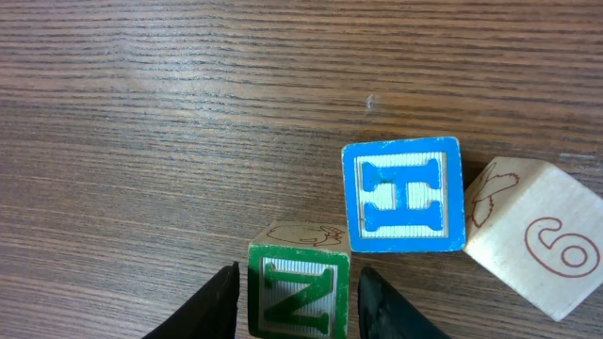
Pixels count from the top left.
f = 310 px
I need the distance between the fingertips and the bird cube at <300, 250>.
1.5 cm
